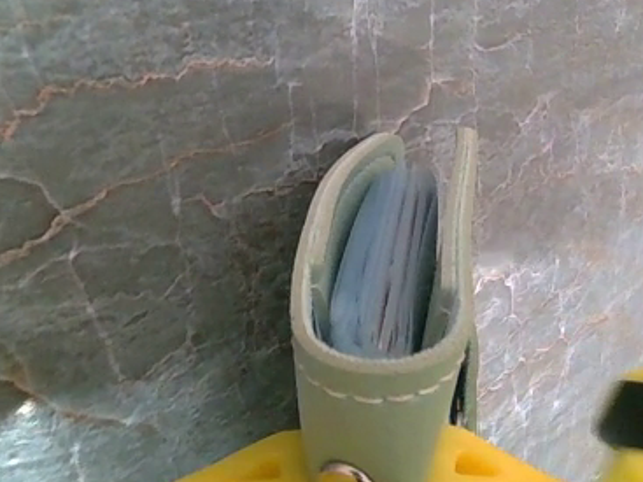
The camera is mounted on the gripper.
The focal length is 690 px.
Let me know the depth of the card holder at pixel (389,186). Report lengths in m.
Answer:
Around 0.109 metres.
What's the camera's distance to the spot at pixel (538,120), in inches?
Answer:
Around 6.7 inches.
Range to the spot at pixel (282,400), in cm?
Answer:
Around 13.3 centimetres.
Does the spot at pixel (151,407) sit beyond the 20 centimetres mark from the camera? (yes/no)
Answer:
No.
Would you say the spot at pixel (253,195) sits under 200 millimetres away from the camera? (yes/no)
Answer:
Yes.
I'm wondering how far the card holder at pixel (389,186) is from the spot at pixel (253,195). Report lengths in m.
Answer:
Around 0.022 metres.
